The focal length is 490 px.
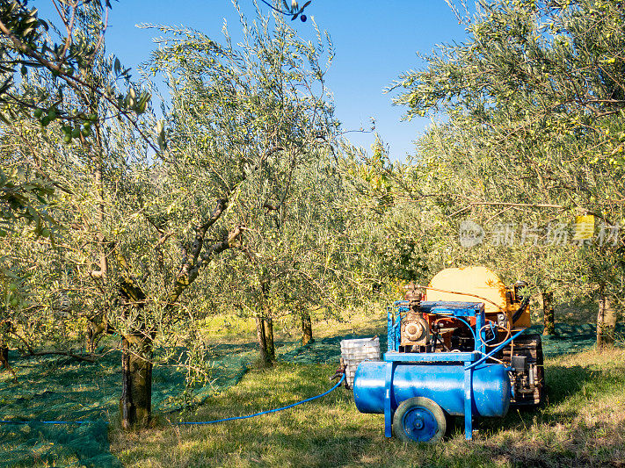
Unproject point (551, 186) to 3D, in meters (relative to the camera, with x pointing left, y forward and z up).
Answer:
(-4.29, 8.90, 0.85)

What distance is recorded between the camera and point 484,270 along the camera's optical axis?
10.1 meters

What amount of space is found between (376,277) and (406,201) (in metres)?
1.67

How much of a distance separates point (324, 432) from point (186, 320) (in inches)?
137

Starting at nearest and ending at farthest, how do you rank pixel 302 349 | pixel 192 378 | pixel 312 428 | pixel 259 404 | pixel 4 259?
1. pixel 4 259
2. pixel 192 378
3. pixel 312 428
4. pixel 259 404
5. pixel 302 349

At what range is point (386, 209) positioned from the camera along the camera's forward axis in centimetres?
938

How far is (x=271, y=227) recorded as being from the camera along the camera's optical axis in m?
9.74

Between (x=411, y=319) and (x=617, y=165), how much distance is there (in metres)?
3.93

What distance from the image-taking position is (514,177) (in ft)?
29.8

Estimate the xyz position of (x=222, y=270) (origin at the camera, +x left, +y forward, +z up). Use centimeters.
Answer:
(215, 1173, -89)

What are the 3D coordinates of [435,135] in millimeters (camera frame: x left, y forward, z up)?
(-2970, 11916, 2380)

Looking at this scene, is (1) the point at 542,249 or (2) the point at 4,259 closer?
(2) the point at 4,259

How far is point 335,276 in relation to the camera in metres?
9.81

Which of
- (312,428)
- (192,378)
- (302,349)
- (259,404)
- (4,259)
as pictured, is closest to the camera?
(4,259)

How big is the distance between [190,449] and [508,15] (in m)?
10.6

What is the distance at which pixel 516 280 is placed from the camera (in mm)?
12816

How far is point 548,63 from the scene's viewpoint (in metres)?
9.42

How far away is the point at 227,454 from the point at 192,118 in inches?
256

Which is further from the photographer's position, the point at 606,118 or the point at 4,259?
the point at 606,118

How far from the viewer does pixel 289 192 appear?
10.6 meters

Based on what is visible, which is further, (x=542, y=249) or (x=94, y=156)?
(x=542, y=249)

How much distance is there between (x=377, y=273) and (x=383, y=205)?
1.43 m

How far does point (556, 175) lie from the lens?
8.61 metres
